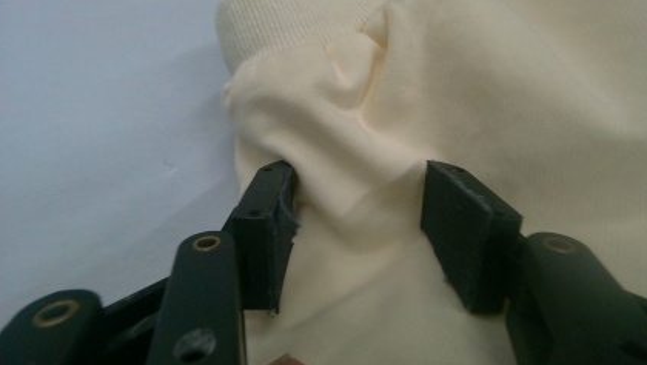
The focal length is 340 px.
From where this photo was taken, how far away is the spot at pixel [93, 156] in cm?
13.0 centimetres
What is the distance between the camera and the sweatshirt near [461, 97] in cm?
11.7 centimetres
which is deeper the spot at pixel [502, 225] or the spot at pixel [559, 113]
the spot at pixel [559, 113]
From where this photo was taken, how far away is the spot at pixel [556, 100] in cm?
10.8 centimetres
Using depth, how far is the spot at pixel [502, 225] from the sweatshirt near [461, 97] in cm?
5.6 centimetres
